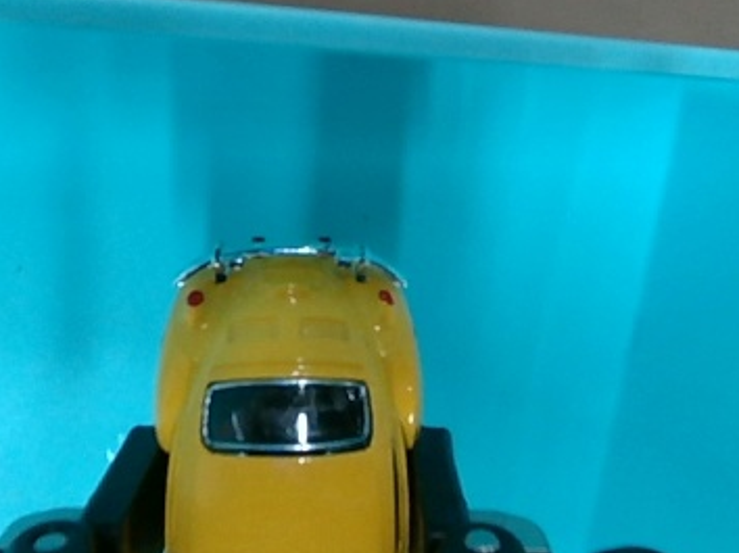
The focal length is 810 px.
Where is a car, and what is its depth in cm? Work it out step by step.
Pixel: (289, 385)
Opposite edges: (163, 450), (408, 450)
Apparent size = 408 - 163 = 245 px
Actual size ≈ 3.9 cm
Depth = focal length × actual size / apparent size = 810 × 3.9 / 245 = 12.9 cm
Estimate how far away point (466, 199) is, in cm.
21.3
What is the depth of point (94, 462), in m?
0.203
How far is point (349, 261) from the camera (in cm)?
14.9
